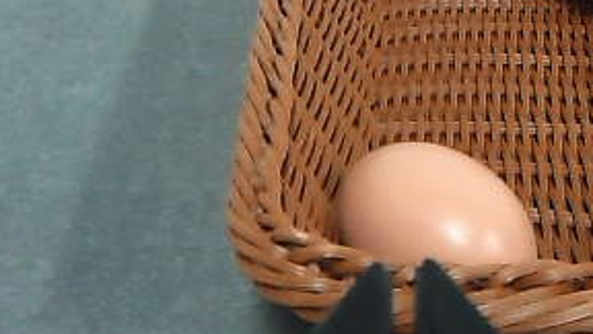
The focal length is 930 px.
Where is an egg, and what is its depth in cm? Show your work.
Position in the image: (414, 203)
Edges: (336, 205), (519, 201)
Size in the image = sqrt((519 - 336)**2 + (205 - 201)**2) = 183 px
True size ~ 4.8 cm
Depth = focal length * true size / size in the image = 930 * 4.8 / 183 = 24.4 cm
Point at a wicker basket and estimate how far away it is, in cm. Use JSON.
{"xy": [410, 23], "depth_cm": 38.7}
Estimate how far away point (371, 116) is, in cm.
33.2
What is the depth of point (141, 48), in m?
0.382
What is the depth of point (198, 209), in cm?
30.4
